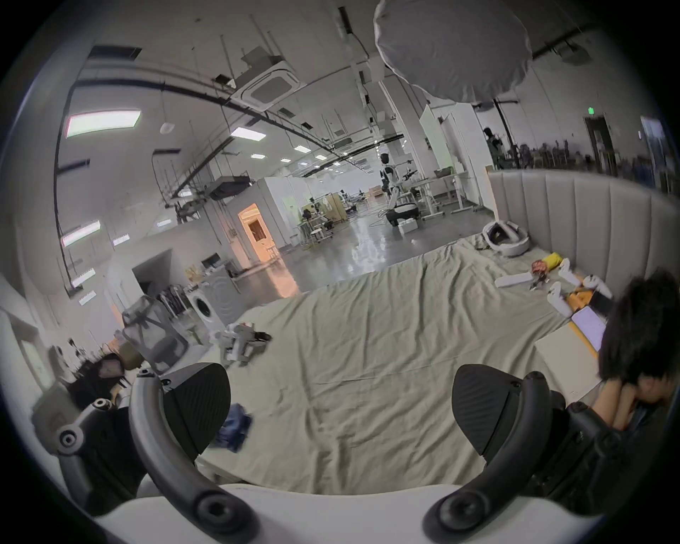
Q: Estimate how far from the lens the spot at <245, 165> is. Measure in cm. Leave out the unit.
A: 649.0
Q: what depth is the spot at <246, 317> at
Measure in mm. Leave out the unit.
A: 1416
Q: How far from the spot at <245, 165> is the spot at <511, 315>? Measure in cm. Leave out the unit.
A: 845.0
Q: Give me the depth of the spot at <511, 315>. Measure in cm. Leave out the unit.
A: 44.8
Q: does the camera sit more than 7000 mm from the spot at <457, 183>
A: no
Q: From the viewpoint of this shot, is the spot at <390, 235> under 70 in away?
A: no
